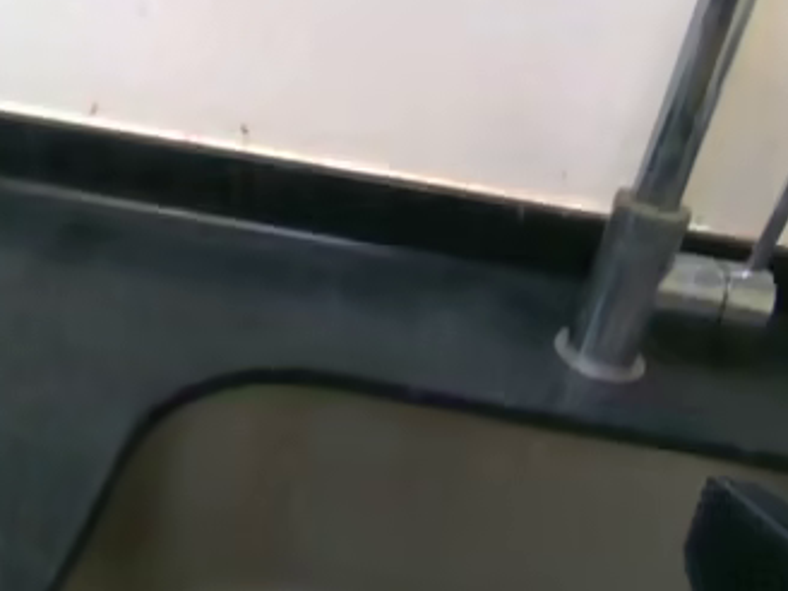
The side of the gripper that the chrome tap at (x=697, y=97) is on is the right.
In the gripper's forward direction, the gap from the tips to the chrome tap at (x=697, y=97) measures 11.4 in.
